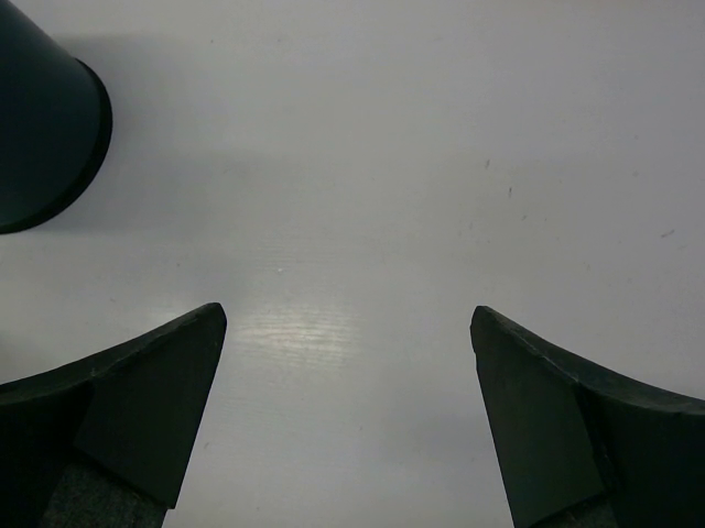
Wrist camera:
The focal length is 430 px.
Of the spot at (271, 367) and the spot at (523, 476), which sits deeper in the scene?

spot at (271, 367)

Depth-wise, the spot at (89, 348) or the spot at (353, 499): which comes first?

spot at (353, 499)

Need depth of the spot at (361, 101) from the camera. I need it in mm. Leave out the unit.

458

how far away is the spot at (179, 502) from the camera in this shot
I need it in mm. Leave out the unit.

390

I need the actual distance from the spot at (353, 499) to the spot at (179, 502), not the on-screen one. I need it in mm. Leave out the unit.

160

Say whether the spot at (111, 278) is located less than 300 mm from the camera that shot this.

No.

